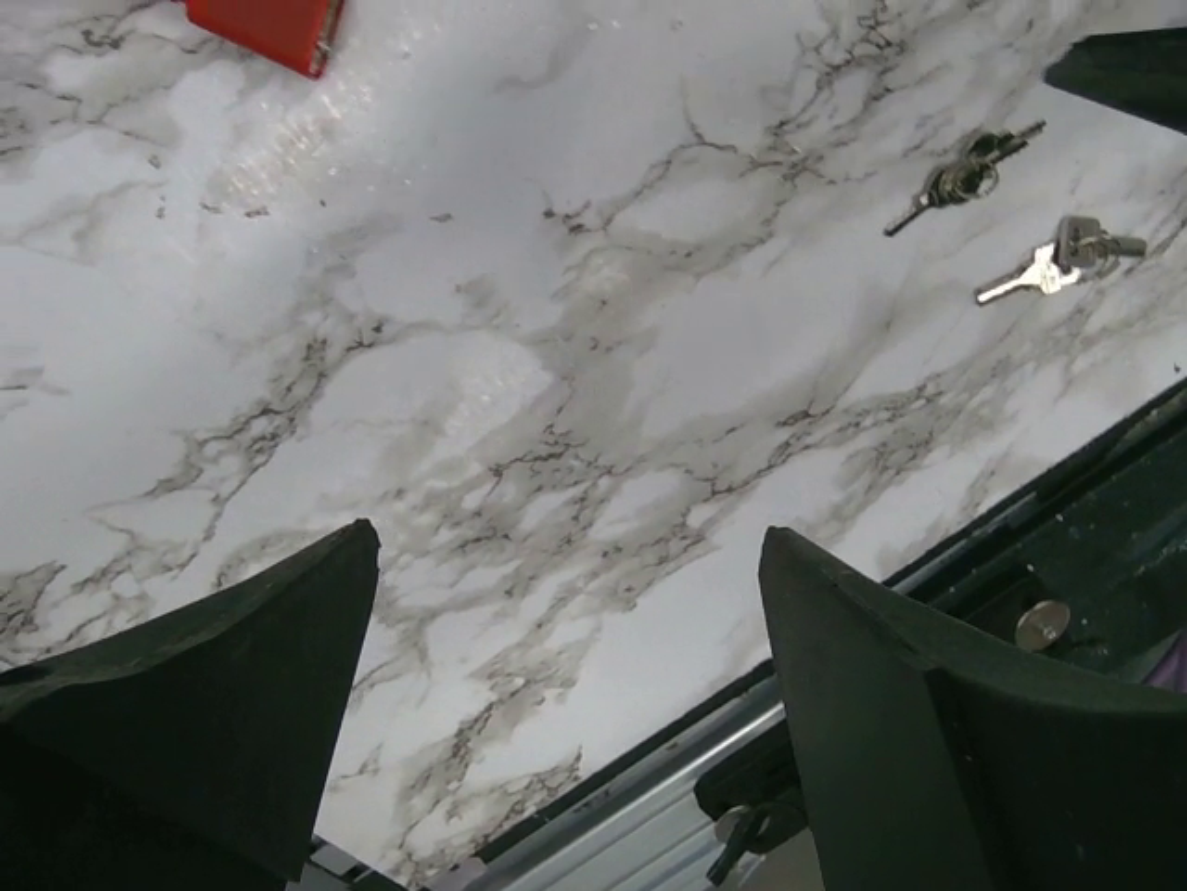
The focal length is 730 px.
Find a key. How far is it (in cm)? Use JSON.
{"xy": [1041, 273], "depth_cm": 27.7}
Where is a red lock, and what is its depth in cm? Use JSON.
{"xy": [290, 32], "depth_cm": 18.0}
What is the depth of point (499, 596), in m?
0.292
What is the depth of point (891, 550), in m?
0.324
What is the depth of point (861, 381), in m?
0.282
